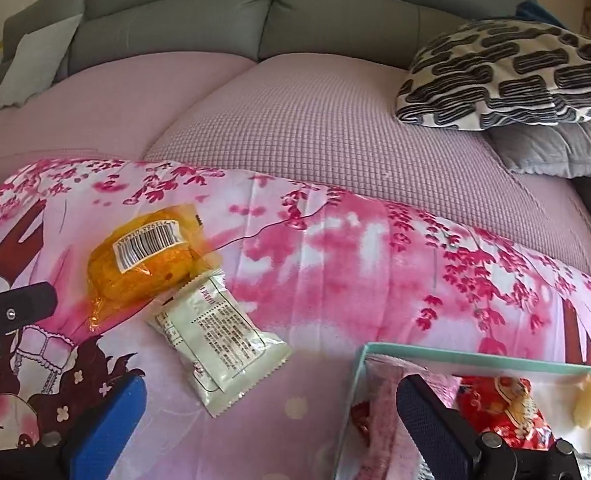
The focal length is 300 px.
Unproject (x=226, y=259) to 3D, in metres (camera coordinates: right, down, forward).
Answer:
(-0.052, 0.014, 0.225)

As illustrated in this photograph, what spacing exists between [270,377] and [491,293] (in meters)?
0.19

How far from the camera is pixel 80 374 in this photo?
0.15m

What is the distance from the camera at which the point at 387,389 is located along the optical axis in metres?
0.13

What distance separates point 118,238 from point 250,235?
103mm

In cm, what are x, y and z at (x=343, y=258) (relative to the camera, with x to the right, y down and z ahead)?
(3.7, 1.4, 22.9)

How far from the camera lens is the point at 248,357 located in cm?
16.7

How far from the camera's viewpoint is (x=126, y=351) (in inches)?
6.66

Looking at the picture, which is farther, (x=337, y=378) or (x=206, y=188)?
(x=206, y=188)

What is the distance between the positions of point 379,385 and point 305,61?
65.7 cm

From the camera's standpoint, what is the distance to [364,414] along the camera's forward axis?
0.15m

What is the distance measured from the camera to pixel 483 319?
7.87 inches

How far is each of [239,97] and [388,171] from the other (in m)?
0.26

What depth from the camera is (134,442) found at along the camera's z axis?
5.18 inches

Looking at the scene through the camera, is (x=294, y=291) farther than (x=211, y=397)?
Yes

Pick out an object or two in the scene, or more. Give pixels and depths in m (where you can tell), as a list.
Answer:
- cream packet (219, 338): 0.168 m
- black-and-white patterned cushion (518, 72)
- teal-rimmed box (361, 382): 0.147 m
- red packet (503, 411): 0.123 m
- pink packet (390, 451): 0.100 m
- orange packet (146, 260): 0.175 m

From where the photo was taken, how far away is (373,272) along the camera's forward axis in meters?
0.22

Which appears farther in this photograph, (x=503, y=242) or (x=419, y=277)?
(x=503, y=242)
